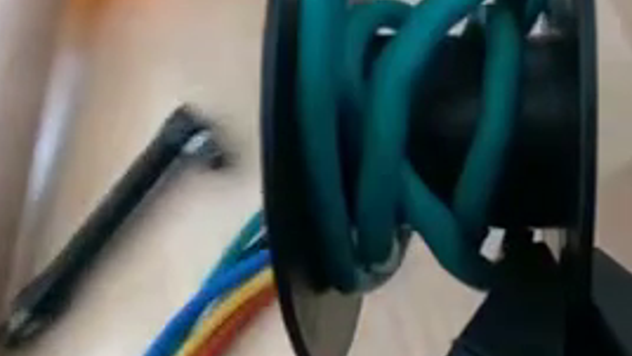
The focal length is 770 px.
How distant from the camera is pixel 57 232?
0.323 m

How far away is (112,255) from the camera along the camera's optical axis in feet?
0.988

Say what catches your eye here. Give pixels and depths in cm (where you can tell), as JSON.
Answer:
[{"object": "small black spool", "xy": [428, 130], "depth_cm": 10.7}, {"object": "teal cord", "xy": [418, 24]}]

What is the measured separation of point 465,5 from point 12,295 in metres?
0.262

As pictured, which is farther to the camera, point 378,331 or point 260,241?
point 260,241

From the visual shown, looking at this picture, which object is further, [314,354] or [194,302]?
[194,302]

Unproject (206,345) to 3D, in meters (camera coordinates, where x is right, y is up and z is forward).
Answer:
(-0.032, -0.052, 0.252)

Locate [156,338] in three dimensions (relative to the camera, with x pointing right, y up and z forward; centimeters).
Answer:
(-4.7, -5.0, 25.4)

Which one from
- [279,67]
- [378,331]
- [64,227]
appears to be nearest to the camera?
[279,67]

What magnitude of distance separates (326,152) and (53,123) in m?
0.276

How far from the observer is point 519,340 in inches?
2.86

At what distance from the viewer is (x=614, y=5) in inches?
8.67

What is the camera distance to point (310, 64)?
3.90 inches

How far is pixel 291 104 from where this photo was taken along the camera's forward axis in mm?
100

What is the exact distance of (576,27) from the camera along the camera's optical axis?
92 millimetres

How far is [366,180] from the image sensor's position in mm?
104

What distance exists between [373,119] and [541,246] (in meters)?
0.029

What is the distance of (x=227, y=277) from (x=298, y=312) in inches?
5.99
